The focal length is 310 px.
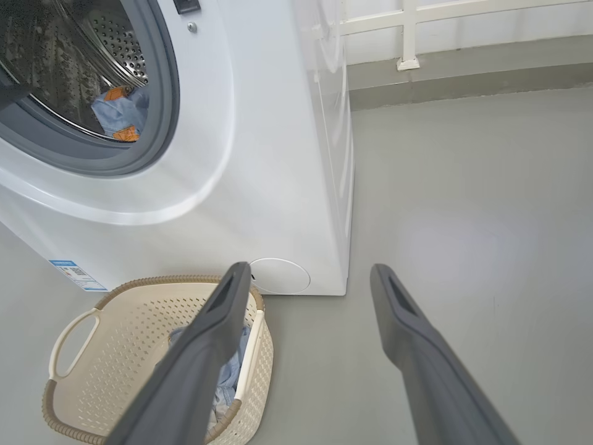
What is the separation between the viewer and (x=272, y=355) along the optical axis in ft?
1.468

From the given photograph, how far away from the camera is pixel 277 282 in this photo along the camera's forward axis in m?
0.503

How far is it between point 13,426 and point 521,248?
0.907 m

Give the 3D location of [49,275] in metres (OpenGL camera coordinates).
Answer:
(-0.599, -0.130, -0.733)

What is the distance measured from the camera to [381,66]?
39.74 inches

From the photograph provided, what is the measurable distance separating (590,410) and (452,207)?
374 millimetres

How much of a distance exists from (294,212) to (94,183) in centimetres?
28.8

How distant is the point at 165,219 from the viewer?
0.430 meters

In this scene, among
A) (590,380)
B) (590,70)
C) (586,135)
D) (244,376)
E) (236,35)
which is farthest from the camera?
(590,70)

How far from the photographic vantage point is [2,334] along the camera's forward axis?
63.6 cm

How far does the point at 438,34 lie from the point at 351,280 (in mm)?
933

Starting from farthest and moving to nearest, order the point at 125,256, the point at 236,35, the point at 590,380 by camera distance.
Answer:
1. the point at 125,256
2. the point at 590,380
3. the point at 236,35

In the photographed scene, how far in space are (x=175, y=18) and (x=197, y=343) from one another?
28.5 cm

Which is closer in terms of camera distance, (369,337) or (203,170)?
(203,170)

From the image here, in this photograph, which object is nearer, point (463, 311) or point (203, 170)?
point (203, 170)

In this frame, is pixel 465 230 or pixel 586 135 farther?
pixel 586 135

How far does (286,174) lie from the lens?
336mm

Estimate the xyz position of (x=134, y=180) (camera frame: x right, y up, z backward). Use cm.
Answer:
(-21.7, 5.6, -40.8)

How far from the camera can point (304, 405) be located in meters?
0.420

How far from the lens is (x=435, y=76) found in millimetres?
902

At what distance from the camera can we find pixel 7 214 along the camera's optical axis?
479 millimetres

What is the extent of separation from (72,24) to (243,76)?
1.667 ft

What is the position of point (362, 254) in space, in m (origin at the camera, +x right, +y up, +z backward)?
(0.125, -0.062, -0.576)
